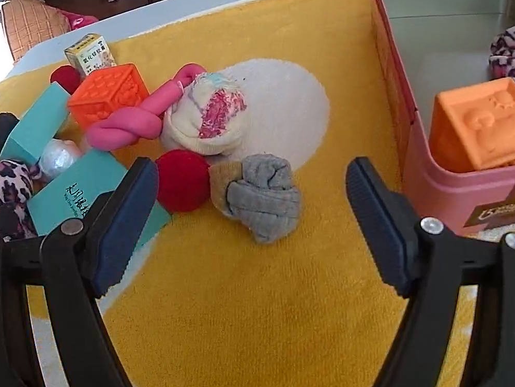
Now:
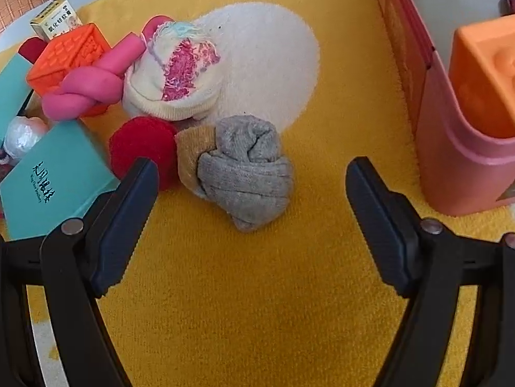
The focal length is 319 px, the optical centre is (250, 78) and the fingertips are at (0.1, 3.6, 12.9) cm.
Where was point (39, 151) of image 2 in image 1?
[74, 172]
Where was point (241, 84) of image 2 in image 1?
[262, 128]
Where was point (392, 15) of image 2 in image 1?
[390, 79]
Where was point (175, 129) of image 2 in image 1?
[208, 162]
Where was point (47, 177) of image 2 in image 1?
[83, 196]
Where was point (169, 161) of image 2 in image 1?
[203, 187]
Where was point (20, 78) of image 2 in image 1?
[59, 104]
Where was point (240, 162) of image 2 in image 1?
[262, 189]
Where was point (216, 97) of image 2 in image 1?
[242, 137]
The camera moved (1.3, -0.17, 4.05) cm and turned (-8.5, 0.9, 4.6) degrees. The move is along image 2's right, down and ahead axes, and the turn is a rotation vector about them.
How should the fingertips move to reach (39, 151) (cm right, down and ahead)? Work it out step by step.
Match in image 1: (74, 172)
Lens distortion: too large to triangulate
Depth by eye ~ 17.6 cm
Right of the camera ~ -14.2 cm
Down from the camera ~ 4.9 cm
Offset = (right, down, depth) - fingertips = (-14.2, 4.9, 17.6) - (0.1, 3.6, 12.9) = (-14.3, 1.3, 4.7) cm
Is that point where the fingertips would close? no
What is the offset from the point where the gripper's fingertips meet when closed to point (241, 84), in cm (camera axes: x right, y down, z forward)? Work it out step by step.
Match in image 1: (262, 128)
Lens distortion: small
With the camera's turn undone = (262, 128) rotated by (8.5, -0.9, -4.6) degrees = (259, 79)
Shift in x = 259 - 241 = 18 px
Pixels from centre = 259 - 250 = 9 px
Depth = (focal length * move right - pixels from centre * move ahead) / shift = (319 * 1.3 - 9 * 4.05) / 18 = (414.7 - 36.45) / 18 = 378.25 / 18 = 21.0 cm
Right of the camera = (x - centre x) * depth / focal length = (241 - 250) * 21.0 / 319 = -0.6 cm
Down from the camera = (y - centre y) * depth / focal length = (84 - 78) * 21.0 / 319 = 0.4 cm
Offset = (right, down, depth) - fingertips = (-0.6, 0.4, 21.0) - (0.1, 3.6, 12.9) = (-0.7, -3.2, 8.1) cm
Is that point where the fingertips would close? no
